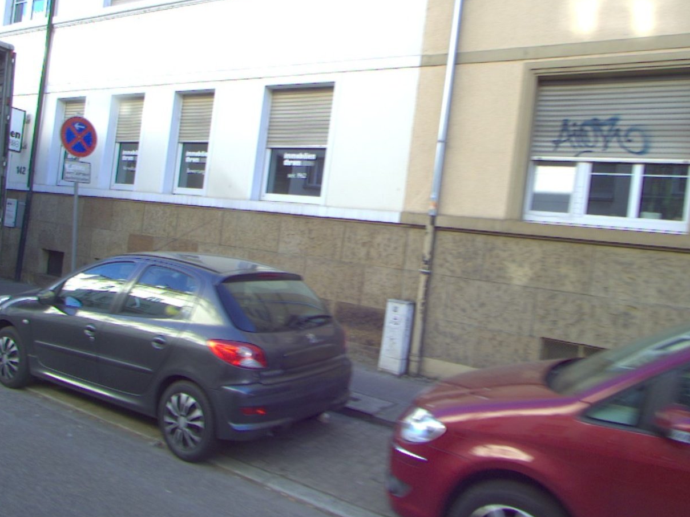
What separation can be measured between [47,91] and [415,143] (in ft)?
29.1

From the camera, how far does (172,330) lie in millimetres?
4221

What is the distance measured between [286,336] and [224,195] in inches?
218

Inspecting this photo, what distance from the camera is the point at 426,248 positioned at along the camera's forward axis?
7193mm

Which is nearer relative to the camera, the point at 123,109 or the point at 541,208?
the point at 541,208

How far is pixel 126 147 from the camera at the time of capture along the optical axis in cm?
1145

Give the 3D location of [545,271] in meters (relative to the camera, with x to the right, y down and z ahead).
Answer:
(2.34, 0.15, 6.52)

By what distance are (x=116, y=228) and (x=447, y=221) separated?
21.7ft

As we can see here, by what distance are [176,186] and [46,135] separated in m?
3.96

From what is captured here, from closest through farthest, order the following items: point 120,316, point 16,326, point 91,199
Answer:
point 120,316 → point 16,326 → point 91,199

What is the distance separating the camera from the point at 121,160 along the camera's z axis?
11213 millimetres

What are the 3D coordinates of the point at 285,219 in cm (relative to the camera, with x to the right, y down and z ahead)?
(-90, -56, 857)

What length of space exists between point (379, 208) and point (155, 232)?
177 inches

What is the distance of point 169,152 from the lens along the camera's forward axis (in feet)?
33.4

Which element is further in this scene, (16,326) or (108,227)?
(108,227)

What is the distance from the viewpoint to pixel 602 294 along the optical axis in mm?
6203

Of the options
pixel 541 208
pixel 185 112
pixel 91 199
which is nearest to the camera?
pixel 541 208

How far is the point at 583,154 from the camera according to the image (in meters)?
6.60

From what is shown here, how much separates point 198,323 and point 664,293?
4.77 metres

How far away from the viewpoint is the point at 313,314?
15.6 ft

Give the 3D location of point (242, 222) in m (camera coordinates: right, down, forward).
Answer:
(-1.63, -0.56, 9.00)

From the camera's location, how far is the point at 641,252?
6.04m

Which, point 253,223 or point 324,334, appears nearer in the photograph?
point 324,334
